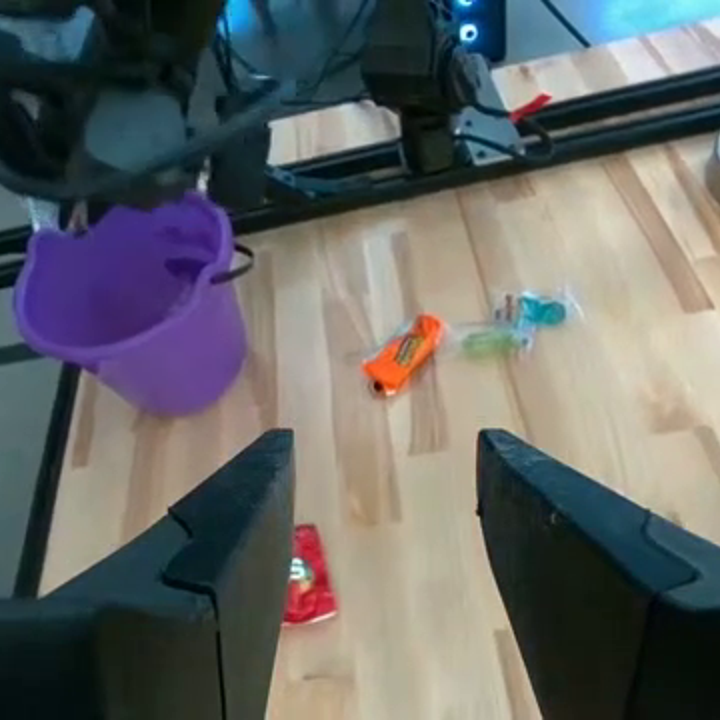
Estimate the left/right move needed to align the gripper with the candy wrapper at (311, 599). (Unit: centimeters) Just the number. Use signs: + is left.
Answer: 3.1
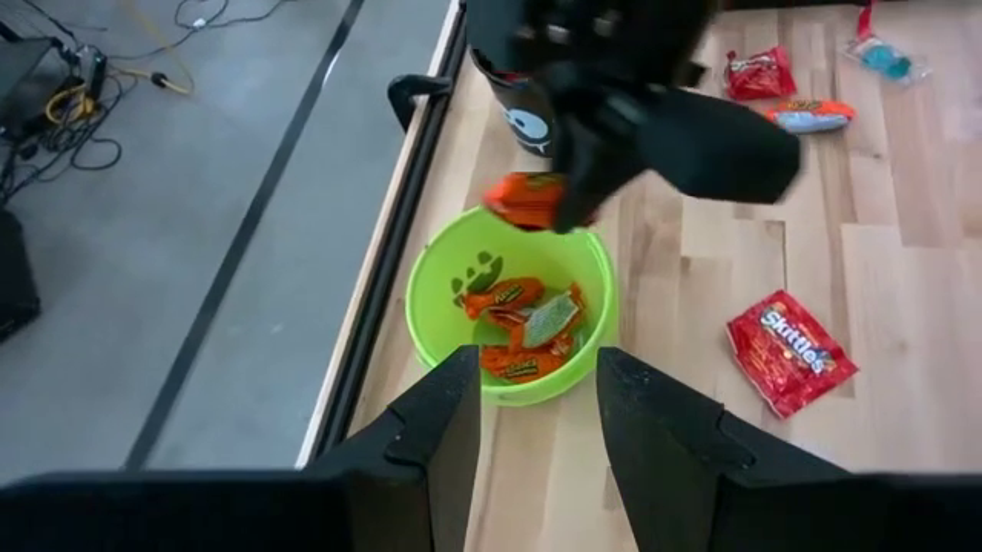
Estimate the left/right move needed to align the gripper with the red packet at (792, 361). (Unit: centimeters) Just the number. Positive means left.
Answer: -22.1
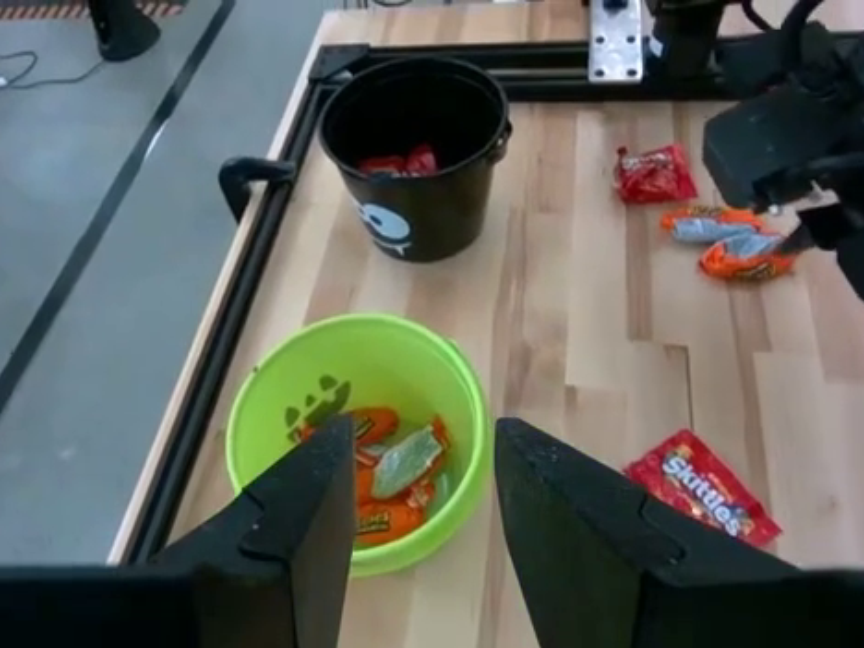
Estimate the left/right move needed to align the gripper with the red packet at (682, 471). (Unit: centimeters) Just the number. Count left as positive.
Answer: -19.4
